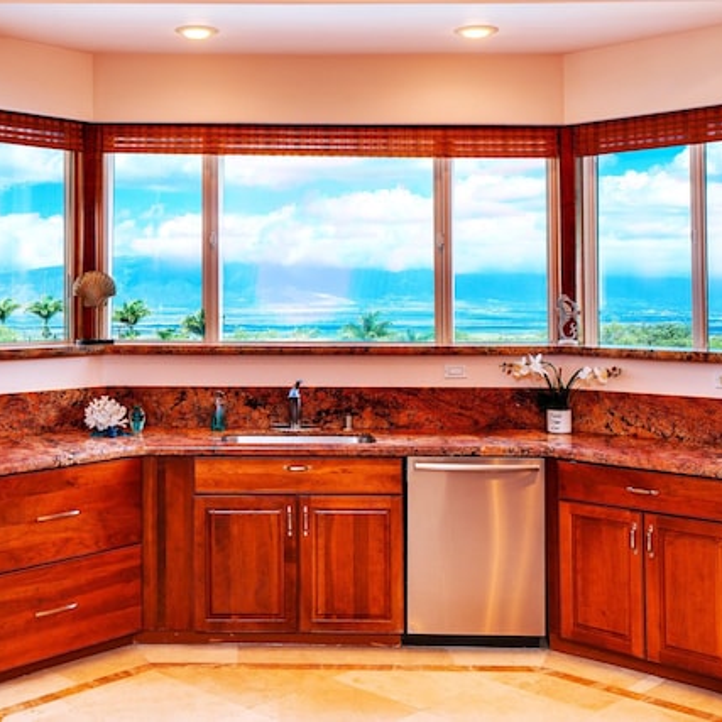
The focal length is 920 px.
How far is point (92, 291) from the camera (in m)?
4.344
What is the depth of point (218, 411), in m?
4.402
